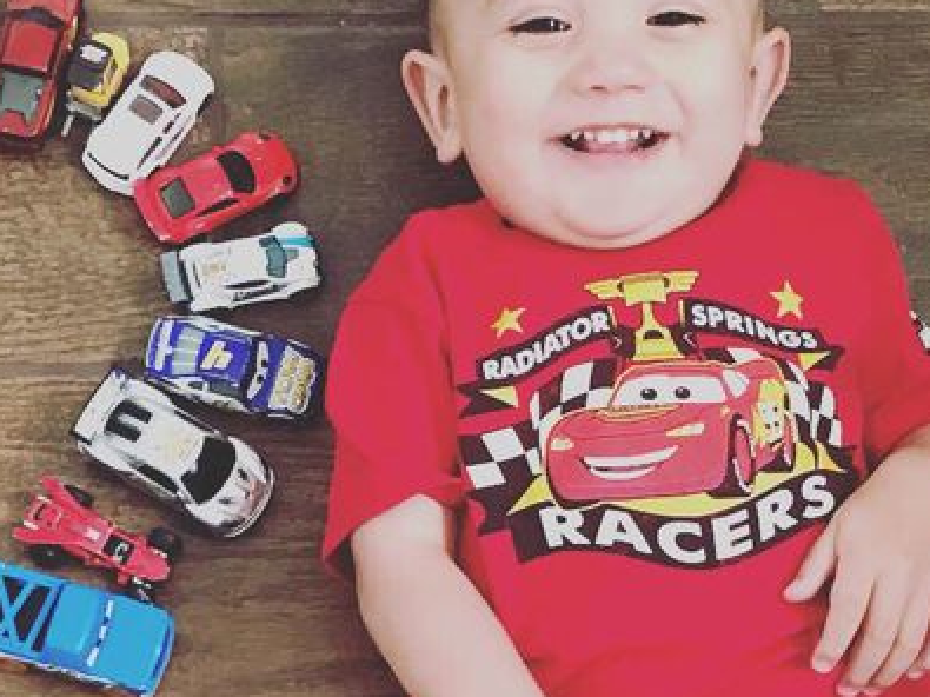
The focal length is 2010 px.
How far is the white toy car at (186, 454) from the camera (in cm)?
113.4
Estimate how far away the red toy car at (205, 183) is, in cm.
117.8
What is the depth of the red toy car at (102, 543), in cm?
113.4
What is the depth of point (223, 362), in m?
1.153
